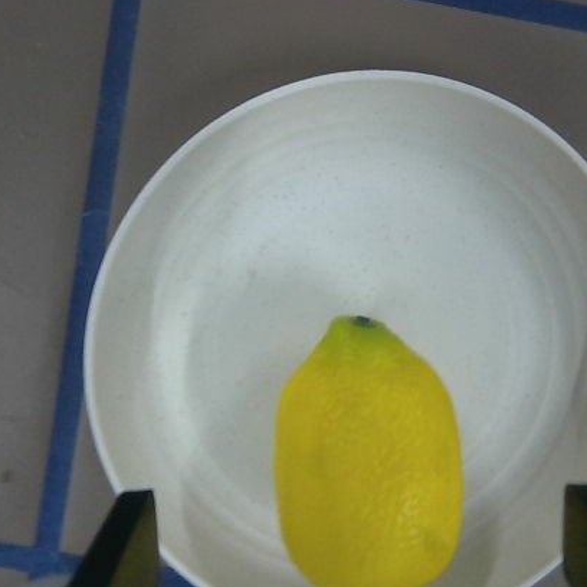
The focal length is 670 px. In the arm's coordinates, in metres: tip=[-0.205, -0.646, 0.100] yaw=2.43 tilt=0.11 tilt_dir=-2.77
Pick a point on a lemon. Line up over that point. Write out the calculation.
Lemon: at (369, 478)
Spot straight below the gripper: (341, 459)
Offset right in the image ≈ 0.007 m
Offset up in the image ≈ -0.006 m
Image right, in the arm's axes = (cos(yaw), sin(yaw)) = (cos(2.43), sin(2.43)) = (-0.757, 0.653)
Image up, in the arm's axes = (-sin(yaw), cos(yaw)) = (-0.653, -0.757)
Move = offset right × image right + offset up × image up = 0.007 × (-0.757, 0.653) + (-0.006) × (-0.653, -0.757) = (-0.001, 0.009) m
Target = tip + move = (-0.205, -0.646) + (-0.001, 0.009) = (-0.206, -0.637) m
Distance to move = √((-0.001)² + 0.009²) = 0.009 m
Lined up before moving (within 0.02 m)? 0.009 < 0.02, so yes
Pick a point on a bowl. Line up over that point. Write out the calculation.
Bowl: at (407, 200)
Spot straight below the gripper: (341, 459)
Offset right in the image ≈ 0.031 m
Offset up in the image ≈ 0.079 m
Image right, in the arm's axes = (cos(yaw), sin(yaw)) = (cos(2.43), sin(2.43)) = (-0.757, 0.653)
Image up, in the arm's axes = (-sin(yaw), cos(yaw)) = (-0.653, -0.757)
Move = offset right × image right + offset up × image up = 0.031 × (-0.757, 0.653) + 0.079 × (-0.653, -0.757) = (-0.075, -0.040) m
Target = tip + move = (-0.205, -0.646) + (-0.075, -0.040) = (-0.280, -0.686) m
Distance to move = √((-0.075)² + (-0.040)²) = 0.085 m
Lined up before moving (within 0.02 m)? 0.085 ≥ 0.02, so no
